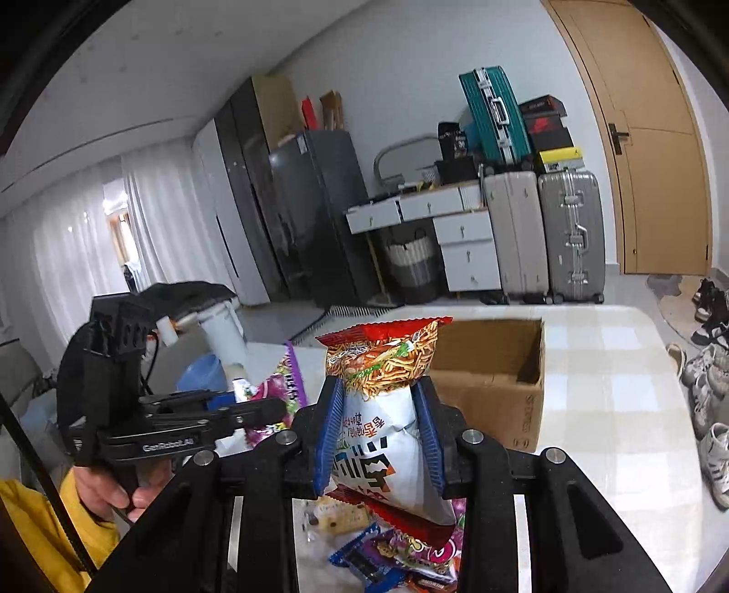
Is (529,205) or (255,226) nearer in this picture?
(529,205)

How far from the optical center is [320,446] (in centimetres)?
6.7

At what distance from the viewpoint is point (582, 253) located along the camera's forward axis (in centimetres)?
119.3

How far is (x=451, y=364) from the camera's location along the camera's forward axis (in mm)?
438

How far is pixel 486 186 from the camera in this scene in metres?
1.31

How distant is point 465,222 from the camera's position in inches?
58.02

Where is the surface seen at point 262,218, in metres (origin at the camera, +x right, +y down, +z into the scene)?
(-1.095, -0.931, 2.387)

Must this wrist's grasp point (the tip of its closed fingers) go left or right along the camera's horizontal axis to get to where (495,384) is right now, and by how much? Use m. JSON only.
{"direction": "right", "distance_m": 0.111}

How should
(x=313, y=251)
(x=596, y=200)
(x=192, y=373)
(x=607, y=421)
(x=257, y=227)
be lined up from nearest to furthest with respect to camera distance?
(x=607, y=421) < (x=192, y=373) < (x=596, y=200) < (x=313, y=251) < (x=257, y=227)

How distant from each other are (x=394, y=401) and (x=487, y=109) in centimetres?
165.9

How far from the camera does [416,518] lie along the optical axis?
85 millimetres

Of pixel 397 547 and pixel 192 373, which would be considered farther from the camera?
pixel 192 373

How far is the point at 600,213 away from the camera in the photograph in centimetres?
104.6

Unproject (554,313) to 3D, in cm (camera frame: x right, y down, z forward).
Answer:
(37.4, -0.7, 50.5)

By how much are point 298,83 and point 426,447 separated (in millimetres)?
2991

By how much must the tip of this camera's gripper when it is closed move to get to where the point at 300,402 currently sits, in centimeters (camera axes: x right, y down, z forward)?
(-6.9, 4.0, 10.6)

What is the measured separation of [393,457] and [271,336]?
2238 mm

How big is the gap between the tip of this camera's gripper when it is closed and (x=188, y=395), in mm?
209

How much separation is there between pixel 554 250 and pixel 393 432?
1594 mm

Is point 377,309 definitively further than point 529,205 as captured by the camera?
Yes

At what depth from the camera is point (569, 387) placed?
0.32 metres

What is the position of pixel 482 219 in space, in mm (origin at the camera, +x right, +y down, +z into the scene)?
(585, -537, 1414)

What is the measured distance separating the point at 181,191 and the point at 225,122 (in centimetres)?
103.2

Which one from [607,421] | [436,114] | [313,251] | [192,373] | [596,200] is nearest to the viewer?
[607,421]

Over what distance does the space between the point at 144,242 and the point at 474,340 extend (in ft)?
11.26

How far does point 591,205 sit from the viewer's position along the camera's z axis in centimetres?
105.6

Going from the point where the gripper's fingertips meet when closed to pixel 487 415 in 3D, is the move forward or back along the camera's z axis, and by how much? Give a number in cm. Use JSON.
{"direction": "forward", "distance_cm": 13.4}
